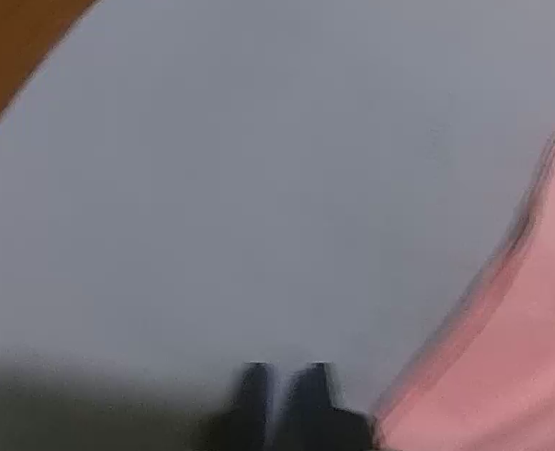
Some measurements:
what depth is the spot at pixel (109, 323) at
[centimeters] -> About 13.3 cm.
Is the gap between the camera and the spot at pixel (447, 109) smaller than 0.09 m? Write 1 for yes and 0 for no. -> 0
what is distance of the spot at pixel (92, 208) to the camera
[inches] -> About 5.9 in.
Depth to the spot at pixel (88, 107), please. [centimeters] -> About 17.0 cm.
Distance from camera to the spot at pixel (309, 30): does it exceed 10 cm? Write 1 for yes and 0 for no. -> 1
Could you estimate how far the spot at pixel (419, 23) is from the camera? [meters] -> About 0.219 m.
